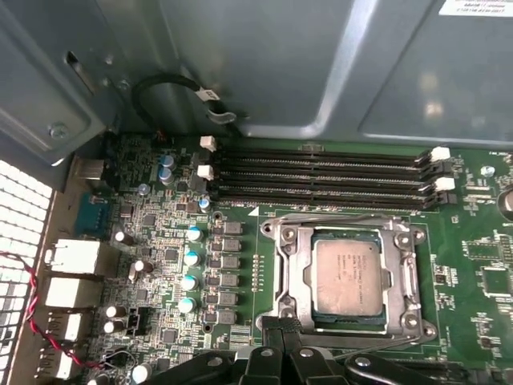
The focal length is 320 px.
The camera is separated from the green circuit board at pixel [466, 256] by 19.4 cm.
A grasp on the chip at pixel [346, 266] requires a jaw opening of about 4.0 cm.
